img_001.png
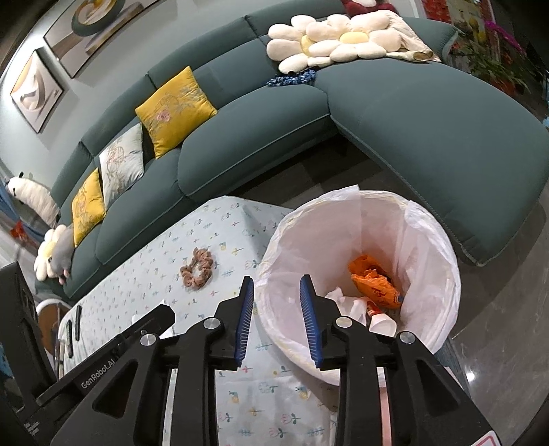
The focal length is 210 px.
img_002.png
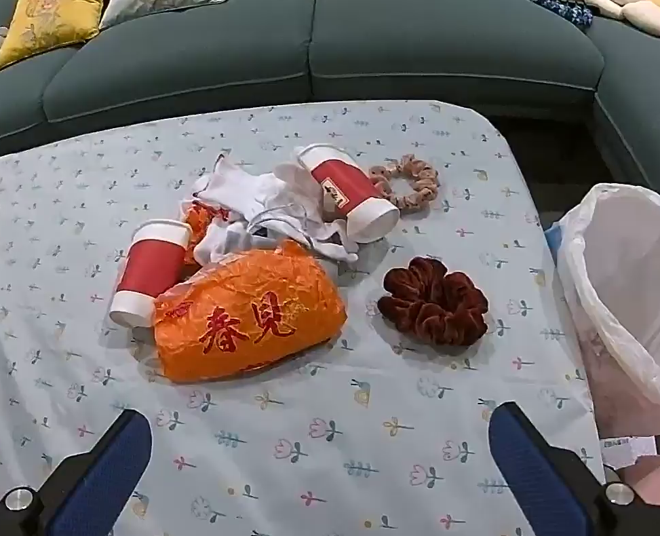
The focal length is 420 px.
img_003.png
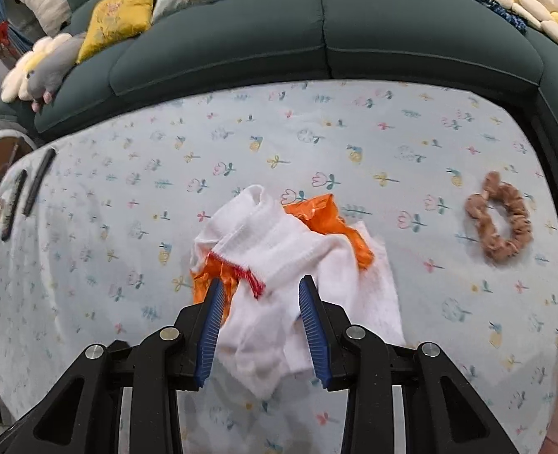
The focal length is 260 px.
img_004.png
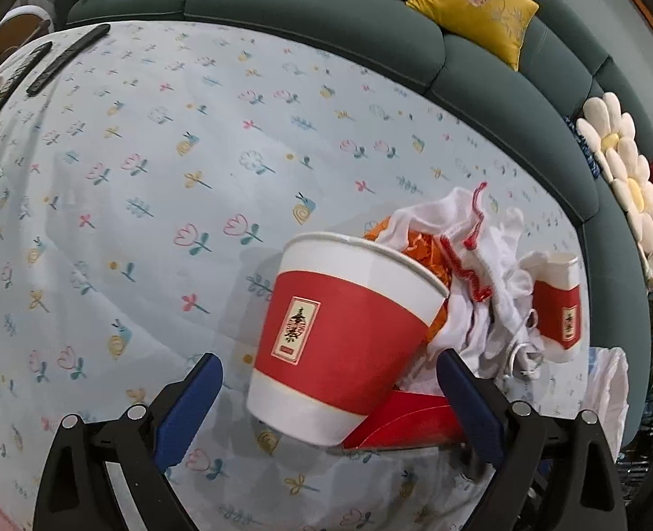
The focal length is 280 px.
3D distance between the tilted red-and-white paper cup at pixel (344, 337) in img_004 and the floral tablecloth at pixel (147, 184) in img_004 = 155 mm
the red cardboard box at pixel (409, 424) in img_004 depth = 119 mm
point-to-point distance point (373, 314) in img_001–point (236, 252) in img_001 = 257 mm
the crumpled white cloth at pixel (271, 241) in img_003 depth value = 154 mm
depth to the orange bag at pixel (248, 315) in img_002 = 292 mm
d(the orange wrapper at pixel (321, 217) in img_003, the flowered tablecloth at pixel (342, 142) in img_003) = 90 mm
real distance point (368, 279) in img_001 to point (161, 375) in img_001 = 353 mm
